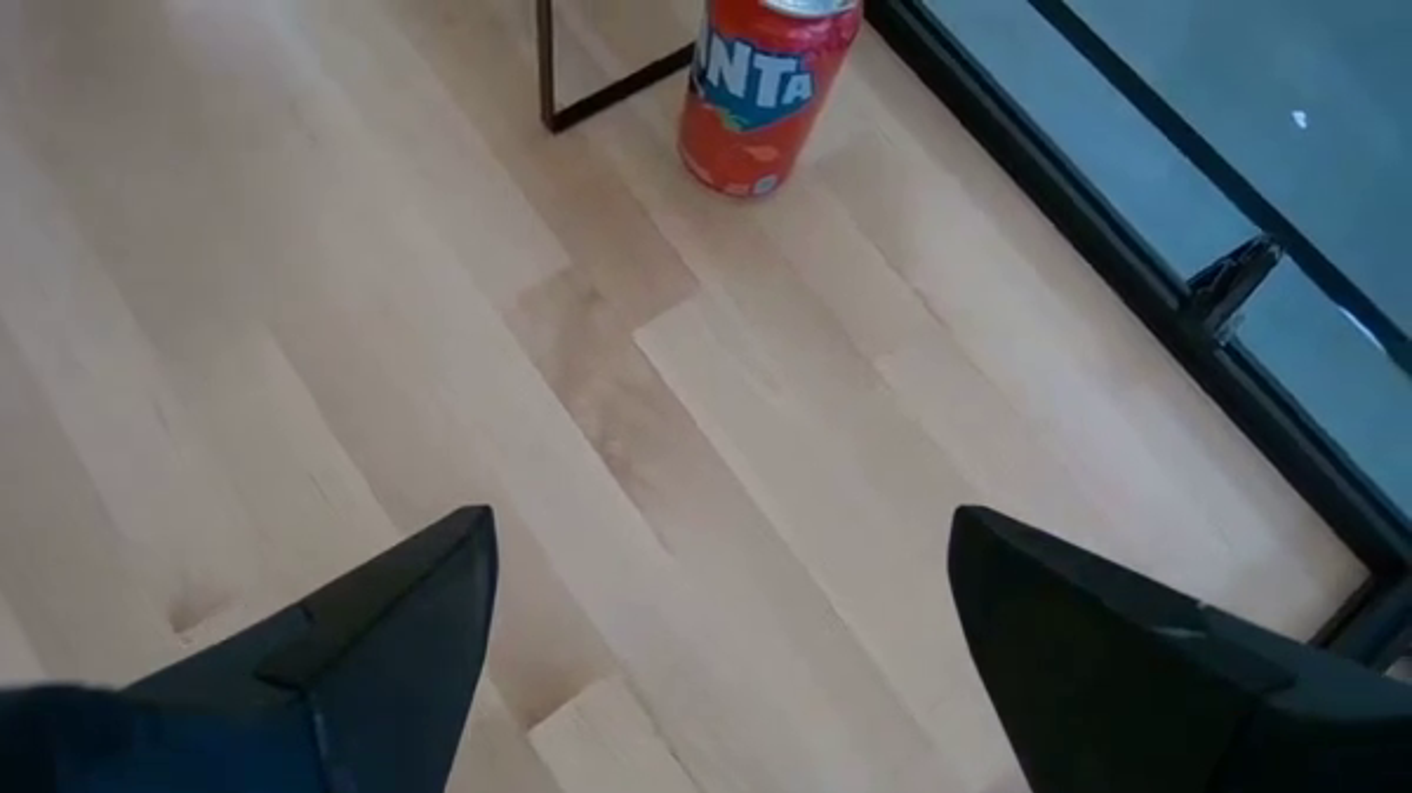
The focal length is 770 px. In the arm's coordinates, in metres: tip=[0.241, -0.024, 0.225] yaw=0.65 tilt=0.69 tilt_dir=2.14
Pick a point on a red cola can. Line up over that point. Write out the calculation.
Red cola can: pixel (770, 45)
Going straight down, the gripper lands at: (646, 641)
Offset right in the picture ≈ 0.043 m
Offset up in the picture ≈ 0.226 m
Picture right, in the arm's axes = (cos(yaw), sin(yaw)) = (cos(0.65), sin(0.65)) = (0.796, 0.605)
Picture up, in the arm's axes = (-sin(yaw), cos(yaw)) = (-0.605, 0.796)
Move = offset right · picture right + offset up · picture up = 0.043 · (0.796, 0.605) + 0.226 · (-0.605, 0.796) = (-0.103, 0.206) m
Target = tip + move = (0.241, -0.024) + (-0.103, 0.206) = (0.138, 0.182) m
Distance to move = √((-0.103)² + 0.206²) = 0.230 m
Lined up to begin with (within 0.02 m)? 0.230 ≥ 0.02, so no
